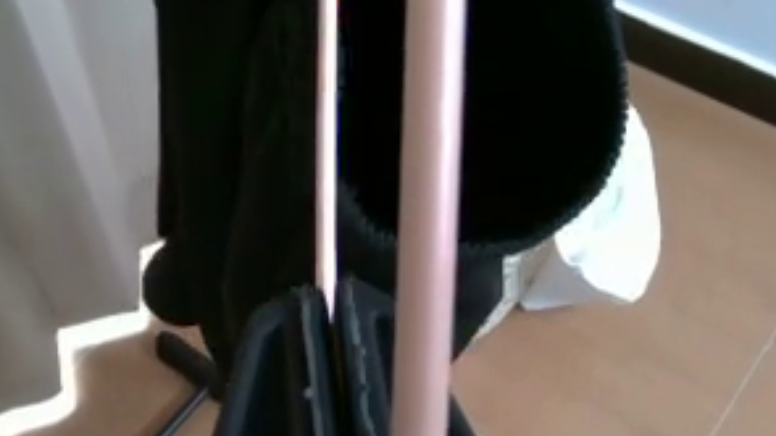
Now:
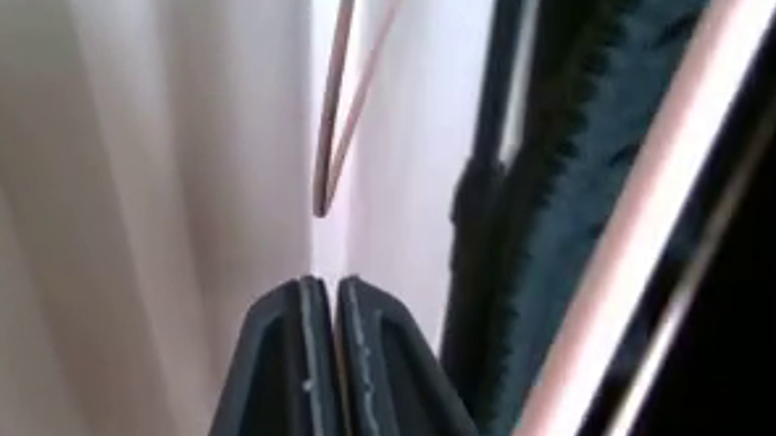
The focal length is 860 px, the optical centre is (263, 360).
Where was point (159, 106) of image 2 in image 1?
out of view
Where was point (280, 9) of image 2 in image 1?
out of view
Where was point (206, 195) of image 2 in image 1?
out of view
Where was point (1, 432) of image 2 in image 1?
out of view
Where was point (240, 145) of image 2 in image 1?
out of view
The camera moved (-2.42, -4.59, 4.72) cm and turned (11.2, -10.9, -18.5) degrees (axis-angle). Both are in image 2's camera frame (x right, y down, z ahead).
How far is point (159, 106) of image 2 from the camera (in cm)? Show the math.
Match in image 1: out of view, so can't triangulate
Depth ≈ 74.1 cm
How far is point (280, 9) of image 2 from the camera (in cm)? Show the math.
Match in image 1: out of view, so can't triangulate
Depth ≈ 73.0 cm
